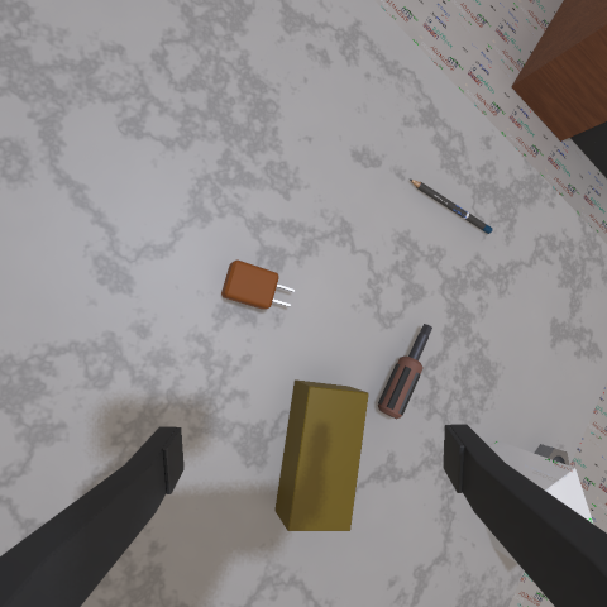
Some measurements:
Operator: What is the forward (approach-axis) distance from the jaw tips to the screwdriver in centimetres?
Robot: 20.2cm.
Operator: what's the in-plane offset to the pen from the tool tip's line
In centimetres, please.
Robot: Right 13.9cm; up 10.5cm.
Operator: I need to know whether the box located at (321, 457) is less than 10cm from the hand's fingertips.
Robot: Nope.
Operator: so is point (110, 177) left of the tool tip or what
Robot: Yep.
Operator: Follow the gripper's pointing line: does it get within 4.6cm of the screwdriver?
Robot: Nope.
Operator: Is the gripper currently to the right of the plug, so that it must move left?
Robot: Yep.
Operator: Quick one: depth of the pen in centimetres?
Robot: 40.6cm.
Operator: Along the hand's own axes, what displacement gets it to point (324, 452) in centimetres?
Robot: Right 1.1cm; down 8.7cm; forward 15.0cm.
